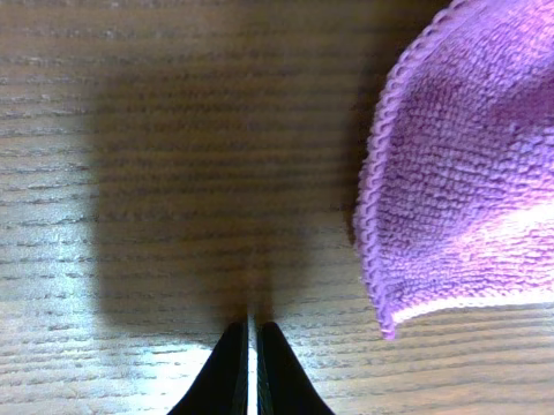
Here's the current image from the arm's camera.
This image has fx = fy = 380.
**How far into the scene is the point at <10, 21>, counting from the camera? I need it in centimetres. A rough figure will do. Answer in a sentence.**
The camera is separated from the point at <10, 21> by 7 cm.

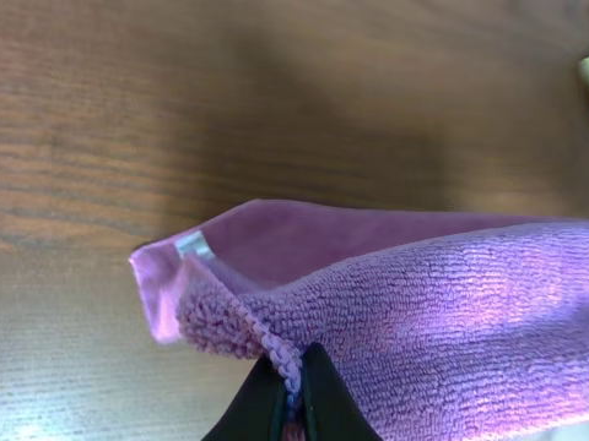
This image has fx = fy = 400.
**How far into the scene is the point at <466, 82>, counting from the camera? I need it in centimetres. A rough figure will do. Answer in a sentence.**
The camera is separated from the point at <466, 82> by 40 cm.

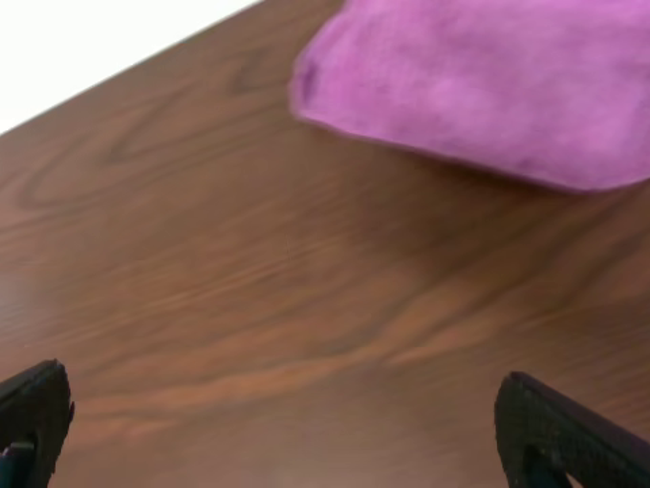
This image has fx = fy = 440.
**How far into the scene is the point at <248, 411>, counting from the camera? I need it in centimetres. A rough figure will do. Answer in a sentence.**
The camera is separated from the point at <248, 411> by 27 cm.

